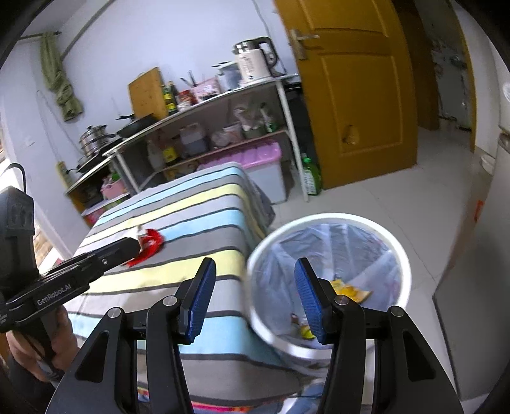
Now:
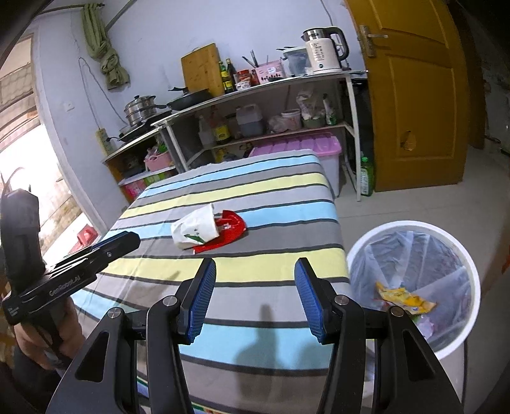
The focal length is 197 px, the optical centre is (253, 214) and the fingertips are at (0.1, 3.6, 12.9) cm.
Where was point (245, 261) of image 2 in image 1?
[160, 269]
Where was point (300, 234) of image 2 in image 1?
[202, 241]
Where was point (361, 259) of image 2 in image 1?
[271, 257]
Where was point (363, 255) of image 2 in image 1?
[272, 254]
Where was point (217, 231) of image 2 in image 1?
[143, 248]
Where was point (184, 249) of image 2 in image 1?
[122, 264]
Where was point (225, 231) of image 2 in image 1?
[149, 246]
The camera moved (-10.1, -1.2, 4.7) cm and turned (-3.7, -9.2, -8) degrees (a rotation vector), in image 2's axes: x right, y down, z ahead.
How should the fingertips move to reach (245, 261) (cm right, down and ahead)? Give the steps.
Match in image 1: (160, 269)
Lens distortion: too large to triangulate
Depth by eye ≈ 25.9 cm
Right of the camera ≈ -1.1 cm
Down from the camera ≈ 6.4 cm
From the fingertips = (right, down, depth) − fingertips = (-1.1, 6.4, 25.9) − (0.1, 3.6, 12.9) = (-1.2, 2.8, 13.0) cm
Between the fingers? no
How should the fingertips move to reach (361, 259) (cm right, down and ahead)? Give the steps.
Match in image 1: (271, 257)
Lens distortion: too large to triangulate
Depth by eye ≈ 27.8 cm
Right of the camera ≈ 17.6 cm
Down from the camera ≈ 7.3 cm
From the fingertips = (right, down, depth) − fingertips = (17.6, 7.3, 27.8) − (0.1, 3.6, 12.9) = (17.5, 3.7, 14.9) cm
Between the fingers? no
